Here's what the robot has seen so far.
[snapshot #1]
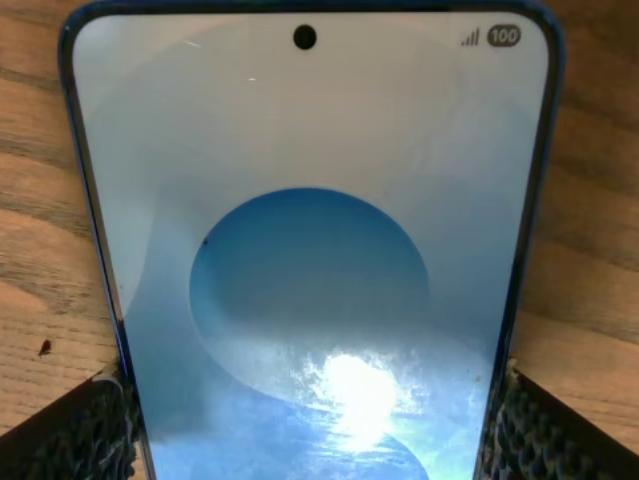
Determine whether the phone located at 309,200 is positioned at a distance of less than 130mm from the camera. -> yes
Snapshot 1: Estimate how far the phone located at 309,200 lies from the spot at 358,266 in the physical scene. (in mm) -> ~15mm
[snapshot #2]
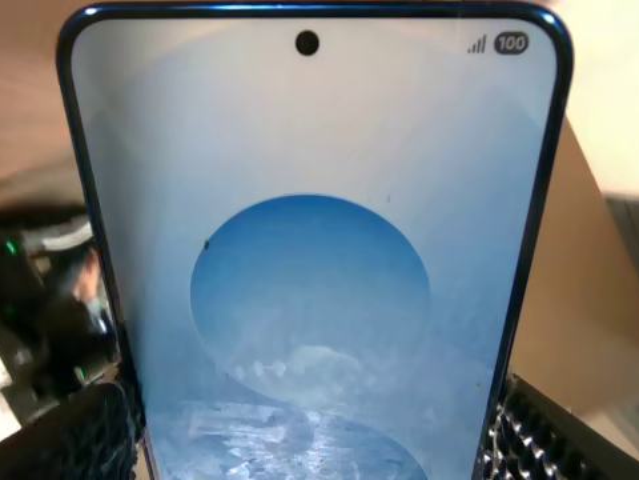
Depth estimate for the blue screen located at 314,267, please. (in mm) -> 80mm, roughly.
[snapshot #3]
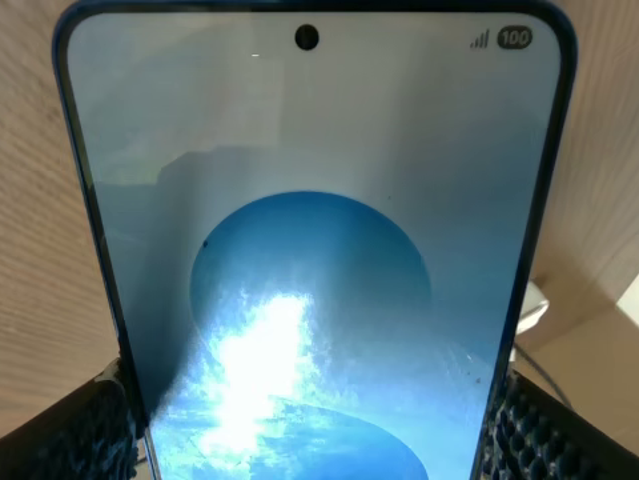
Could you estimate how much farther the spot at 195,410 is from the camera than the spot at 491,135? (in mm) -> By about 27mm.
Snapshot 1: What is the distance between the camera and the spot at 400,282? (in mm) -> About 79mm.
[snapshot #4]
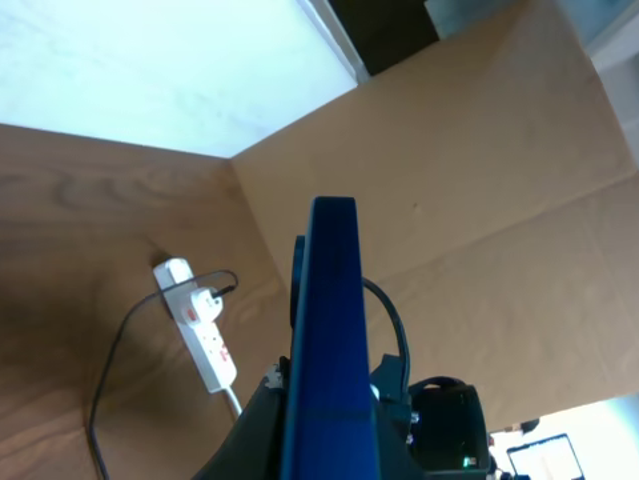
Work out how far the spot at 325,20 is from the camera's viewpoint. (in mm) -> Estimated at 645mm.
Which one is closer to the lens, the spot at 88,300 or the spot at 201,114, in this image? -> Going with the spot at 88,300.
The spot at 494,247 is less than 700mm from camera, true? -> no
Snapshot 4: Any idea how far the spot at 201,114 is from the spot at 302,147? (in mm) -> They're about 304mm apart.
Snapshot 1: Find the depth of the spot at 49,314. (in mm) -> It's roughly 90mm from the lens.
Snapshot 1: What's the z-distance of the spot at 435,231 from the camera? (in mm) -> 76mm, roughly.
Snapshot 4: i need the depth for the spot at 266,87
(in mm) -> 740mm or so.
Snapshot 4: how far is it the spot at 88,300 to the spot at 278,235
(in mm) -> Roughly 568mm.
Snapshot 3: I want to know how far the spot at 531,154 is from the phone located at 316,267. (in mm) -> Around 39mm, point to point.
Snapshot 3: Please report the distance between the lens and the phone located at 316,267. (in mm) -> Somewhere near 76mm.
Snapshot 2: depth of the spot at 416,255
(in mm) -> Somewhere near 79mm.
